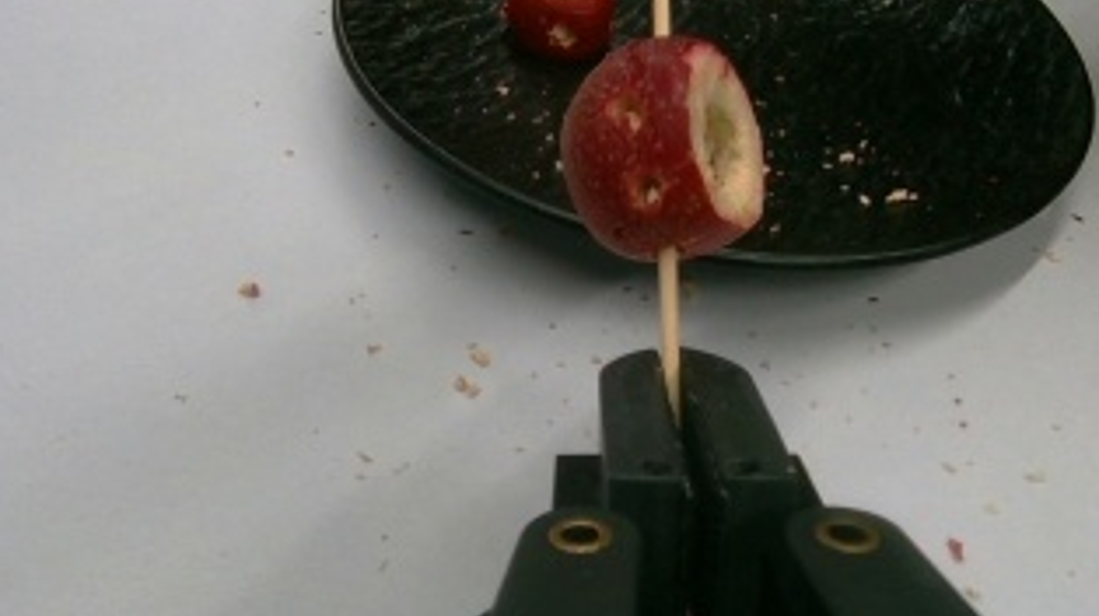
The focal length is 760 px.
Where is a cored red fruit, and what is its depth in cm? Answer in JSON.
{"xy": [663, 138], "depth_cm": 8.4}
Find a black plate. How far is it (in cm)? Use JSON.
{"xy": [904, 57], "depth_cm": 22.8}
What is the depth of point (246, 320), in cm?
16.3
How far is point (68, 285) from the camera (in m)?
0.164
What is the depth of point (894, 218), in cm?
17.1
